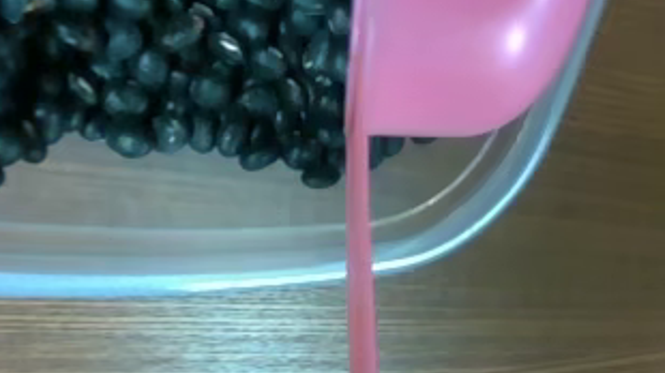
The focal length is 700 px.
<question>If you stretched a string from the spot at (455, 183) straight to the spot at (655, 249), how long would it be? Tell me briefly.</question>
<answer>Around 8.4 in.</answer>
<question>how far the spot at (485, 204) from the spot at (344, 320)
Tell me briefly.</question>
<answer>roughly 4.5 in</answer>
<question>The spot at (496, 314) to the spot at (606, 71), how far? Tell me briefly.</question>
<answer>About 4.3 in, straight-line.</answer>
